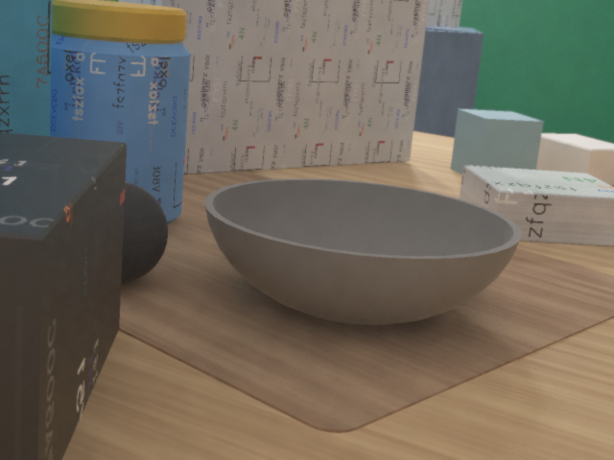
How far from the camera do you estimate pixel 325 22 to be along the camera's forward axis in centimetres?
61.3

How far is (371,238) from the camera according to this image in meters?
0.41

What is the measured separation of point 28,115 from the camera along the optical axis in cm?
37.6

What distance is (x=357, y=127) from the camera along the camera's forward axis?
0.65m

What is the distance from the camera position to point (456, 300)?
330 mm

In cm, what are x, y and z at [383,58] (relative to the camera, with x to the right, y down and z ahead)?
(5.3, -11.9, 65.2)

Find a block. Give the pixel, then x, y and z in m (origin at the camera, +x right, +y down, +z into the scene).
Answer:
(577, 155), at (0.193, -0.053, 0.671)

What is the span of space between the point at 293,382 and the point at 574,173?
0.32m

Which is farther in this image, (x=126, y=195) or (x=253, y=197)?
(x=253, y=197)

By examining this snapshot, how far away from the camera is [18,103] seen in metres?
0.37

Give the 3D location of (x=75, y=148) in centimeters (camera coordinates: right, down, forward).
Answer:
(-7.1, -2.5, 28.7)

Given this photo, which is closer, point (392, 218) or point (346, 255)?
point (346, 255)

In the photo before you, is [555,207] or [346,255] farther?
[555,207]

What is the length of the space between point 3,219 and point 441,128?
2052 millimetres

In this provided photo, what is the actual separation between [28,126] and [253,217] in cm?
9.8

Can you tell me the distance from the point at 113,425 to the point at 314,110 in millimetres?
398

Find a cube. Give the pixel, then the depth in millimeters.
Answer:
[495,140], 639 millimeters

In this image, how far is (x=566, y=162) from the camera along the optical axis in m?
0.68

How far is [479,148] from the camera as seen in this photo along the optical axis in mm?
641
